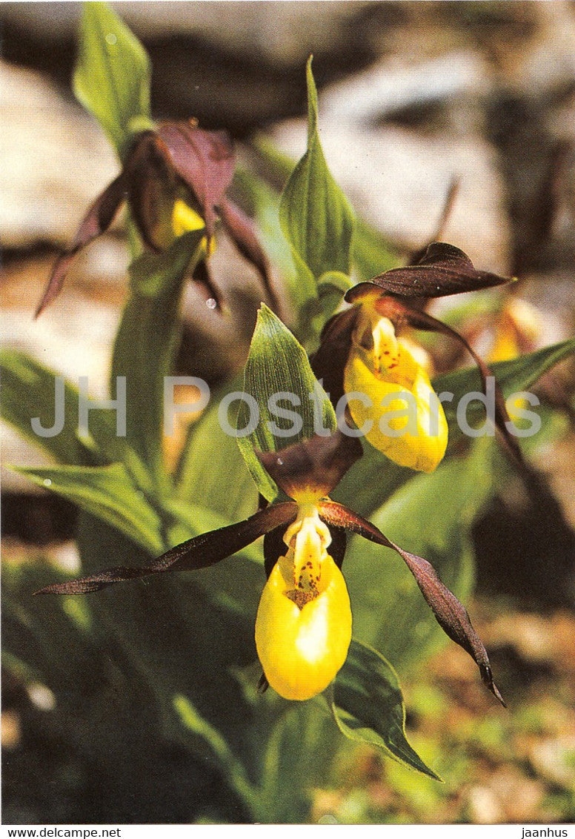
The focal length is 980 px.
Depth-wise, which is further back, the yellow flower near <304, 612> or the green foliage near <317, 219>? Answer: green foliage
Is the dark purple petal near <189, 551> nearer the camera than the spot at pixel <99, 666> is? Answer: yes
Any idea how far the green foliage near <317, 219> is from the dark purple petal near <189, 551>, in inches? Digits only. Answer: 3.0
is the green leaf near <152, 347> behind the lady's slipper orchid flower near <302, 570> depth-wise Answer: yes
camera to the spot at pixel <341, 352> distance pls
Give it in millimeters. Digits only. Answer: 205
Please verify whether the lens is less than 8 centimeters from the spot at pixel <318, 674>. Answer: no
